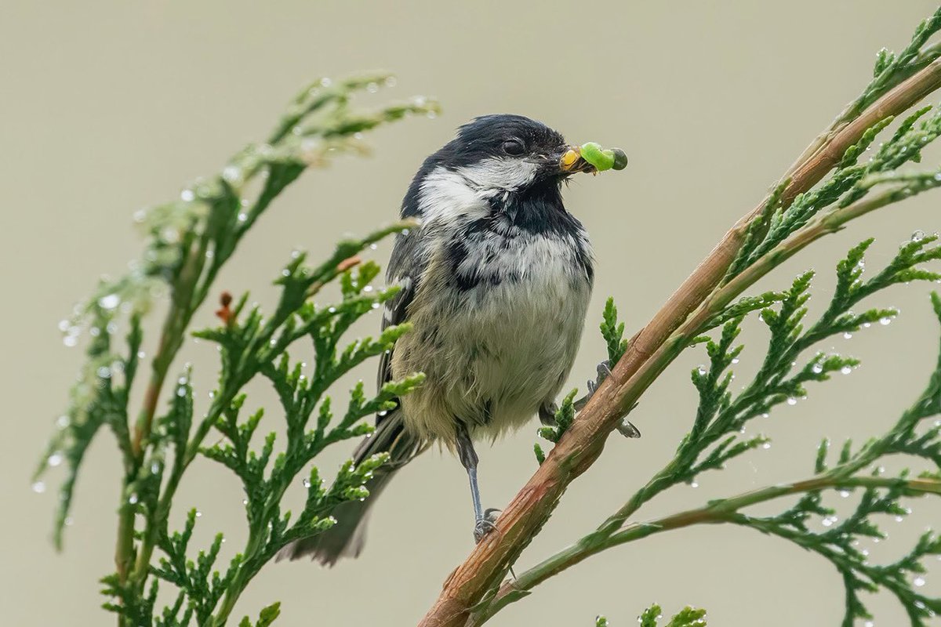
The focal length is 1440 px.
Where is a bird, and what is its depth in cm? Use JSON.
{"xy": [476, 306], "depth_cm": 27.2}
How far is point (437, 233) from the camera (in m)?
0.279
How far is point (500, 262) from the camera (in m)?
0.272
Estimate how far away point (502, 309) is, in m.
0.271
